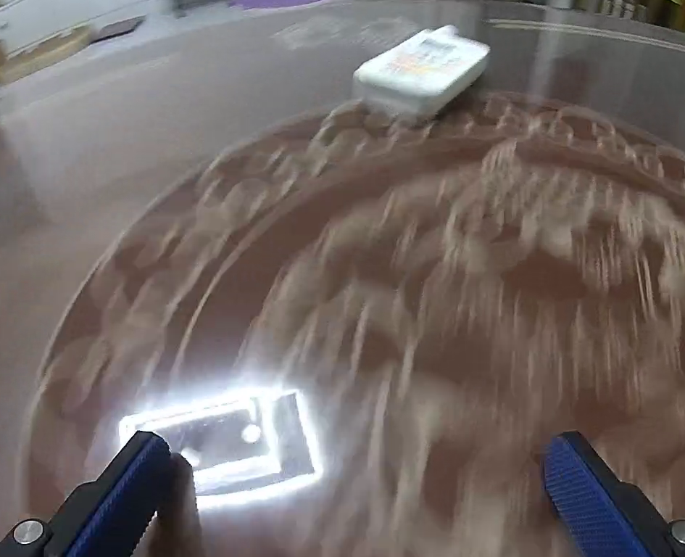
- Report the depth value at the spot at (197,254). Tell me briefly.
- Depth: 6.2 inches.
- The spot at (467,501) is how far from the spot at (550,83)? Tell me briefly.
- Best guess: 10.0 inches.
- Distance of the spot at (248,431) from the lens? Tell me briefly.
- Around 4.6 inches.
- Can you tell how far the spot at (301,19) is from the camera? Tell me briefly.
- About 12.6 inches from the camera.
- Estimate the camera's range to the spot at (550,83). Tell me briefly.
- Somewhere near 9.7 inches.
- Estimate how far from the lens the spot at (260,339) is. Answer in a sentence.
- The spot at (260,339) sits about 5.3 inches away.
